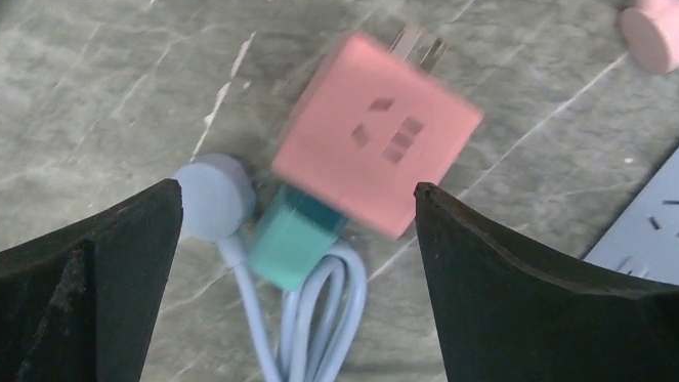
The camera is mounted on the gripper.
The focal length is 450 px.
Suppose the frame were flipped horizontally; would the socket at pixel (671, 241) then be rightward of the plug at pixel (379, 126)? no
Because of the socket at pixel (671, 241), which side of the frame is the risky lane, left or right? right
